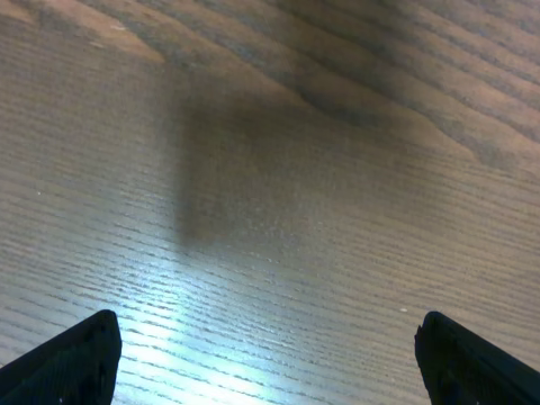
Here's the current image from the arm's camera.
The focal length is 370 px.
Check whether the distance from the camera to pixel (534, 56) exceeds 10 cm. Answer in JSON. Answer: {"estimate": true}
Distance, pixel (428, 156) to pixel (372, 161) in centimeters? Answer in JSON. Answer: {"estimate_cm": 2.9}
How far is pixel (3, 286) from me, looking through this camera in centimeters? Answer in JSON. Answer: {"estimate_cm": 16.9}
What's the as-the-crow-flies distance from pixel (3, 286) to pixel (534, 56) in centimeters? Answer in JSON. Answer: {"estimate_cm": 28.6}
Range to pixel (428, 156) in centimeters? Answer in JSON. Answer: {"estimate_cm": 18.5}
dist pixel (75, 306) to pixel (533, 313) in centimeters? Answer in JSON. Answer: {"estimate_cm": 23.5}
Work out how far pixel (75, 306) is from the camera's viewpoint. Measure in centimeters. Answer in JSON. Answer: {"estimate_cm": 17.3}
